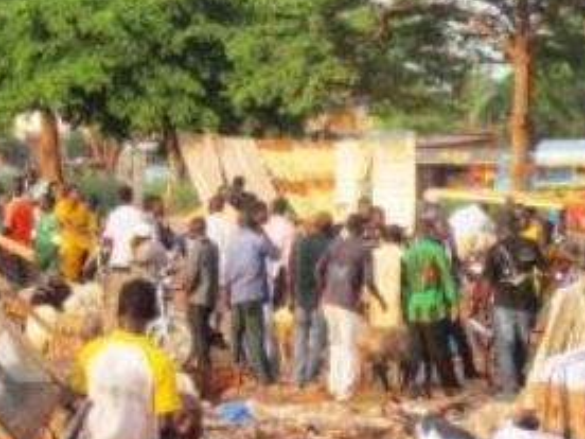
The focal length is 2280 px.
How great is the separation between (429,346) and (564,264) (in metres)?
3.01

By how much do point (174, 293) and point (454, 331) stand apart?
147 inches

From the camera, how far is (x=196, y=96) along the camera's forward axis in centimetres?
3911

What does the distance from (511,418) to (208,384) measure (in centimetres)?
870

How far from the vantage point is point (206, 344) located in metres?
20.3

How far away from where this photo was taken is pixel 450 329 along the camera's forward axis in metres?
20.2

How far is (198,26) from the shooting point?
1556 inches

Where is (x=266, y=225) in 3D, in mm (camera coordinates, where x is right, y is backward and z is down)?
(-269, -23203, 65)

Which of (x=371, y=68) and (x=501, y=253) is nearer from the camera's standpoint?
(x=501, y=253)

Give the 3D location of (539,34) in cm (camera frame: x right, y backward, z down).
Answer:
(423, -3900, -316)

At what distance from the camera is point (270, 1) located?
38.8 metres

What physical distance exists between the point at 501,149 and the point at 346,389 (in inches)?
1462

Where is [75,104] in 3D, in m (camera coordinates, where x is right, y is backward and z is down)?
(-3.67, -38.75, -1.93)

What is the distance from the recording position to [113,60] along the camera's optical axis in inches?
1502

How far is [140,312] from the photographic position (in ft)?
29.1

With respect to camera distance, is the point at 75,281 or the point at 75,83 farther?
the point at 75,83

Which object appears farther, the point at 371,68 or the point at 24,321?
the point at 371,68

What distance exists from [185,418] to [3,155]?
61.9 metres

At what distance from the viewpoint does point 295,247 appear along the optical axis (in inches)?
804

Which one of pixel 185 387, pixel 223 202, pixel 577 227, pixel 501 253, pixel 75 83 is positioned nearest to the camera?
pixel 185 387

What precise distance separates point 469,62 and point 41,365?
32.5m

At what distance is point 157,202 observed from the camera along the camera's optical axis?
26526 millimetres

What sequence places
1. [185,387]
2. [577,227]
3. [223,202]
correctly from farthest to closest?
1. [577,227]
2. [223,202]
3. [185,387]
